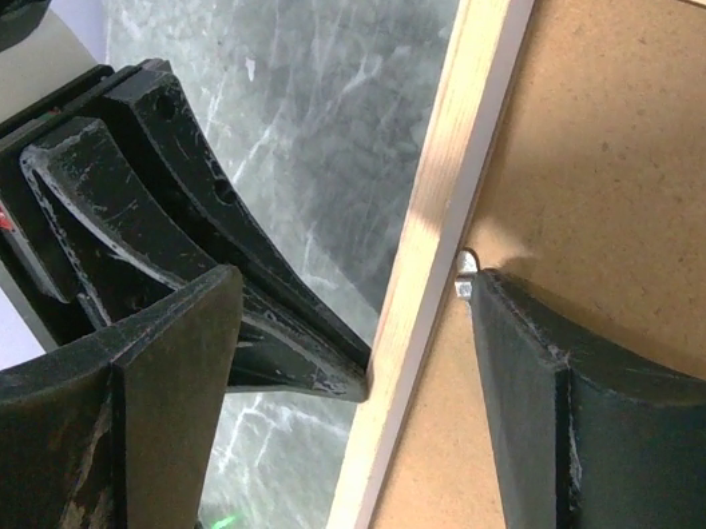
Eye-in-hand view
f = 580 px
[INFO] side shift to align with the plain brown fibreboard backing board seen at [705, 205] (cm; use signs: + is right): 6.5
